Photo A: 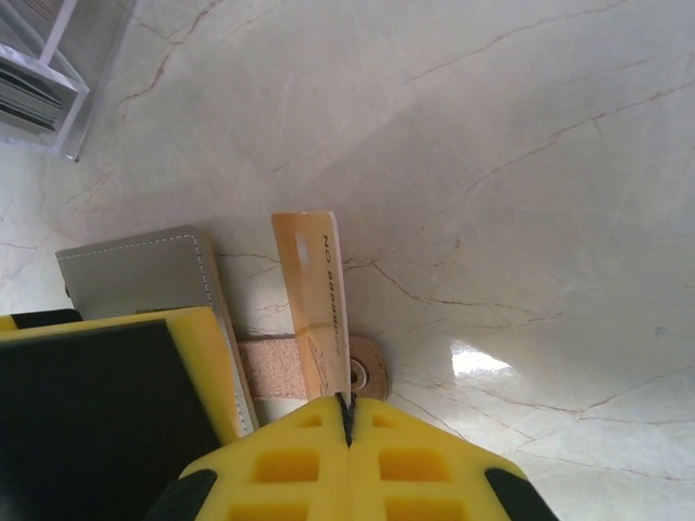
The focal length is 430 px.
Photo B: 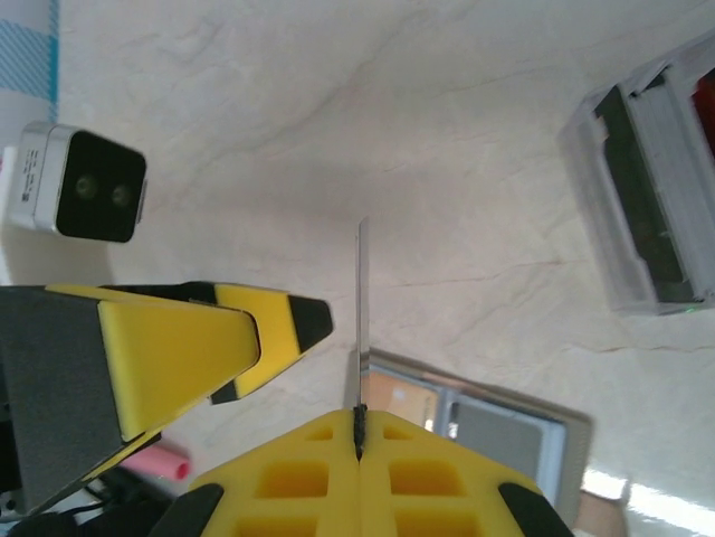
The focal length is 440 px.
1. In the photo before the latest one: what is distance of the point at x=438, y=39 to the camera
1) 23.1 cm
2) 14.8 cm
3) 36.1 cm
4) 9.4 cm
4
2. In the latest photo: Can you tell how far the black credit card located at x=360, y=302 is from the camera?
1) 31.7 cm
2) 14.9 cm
1
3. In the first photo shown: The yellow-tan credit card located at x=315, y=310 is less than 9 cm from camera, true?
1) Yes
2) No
2
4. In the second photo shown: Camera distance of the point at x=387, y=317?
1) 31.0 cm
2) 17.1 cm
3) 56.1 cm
1
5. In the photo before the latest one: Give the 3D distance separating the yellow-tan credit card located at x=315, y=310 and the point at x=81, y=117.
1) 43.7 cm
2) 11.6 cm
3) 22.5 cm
2
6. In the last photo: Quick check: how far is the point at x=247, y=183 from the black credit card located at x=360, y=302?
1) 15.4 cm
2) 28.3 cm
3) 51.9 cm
1
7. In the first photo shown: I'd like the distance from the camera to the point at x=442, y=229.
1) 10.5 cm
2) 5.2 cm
1
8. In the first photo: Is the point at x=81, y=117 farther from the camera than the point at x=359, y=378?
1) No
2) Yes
2
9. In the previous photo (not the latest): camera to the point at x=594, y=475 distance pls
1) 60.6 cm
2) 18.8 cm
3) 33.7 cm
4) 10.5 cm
4
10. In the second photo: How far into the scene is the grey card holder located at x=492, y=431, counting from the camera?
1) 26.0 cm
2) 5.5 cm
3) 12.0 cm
1
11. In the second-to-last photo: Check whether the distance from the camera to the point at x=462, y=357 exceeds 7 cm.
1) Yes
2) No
1
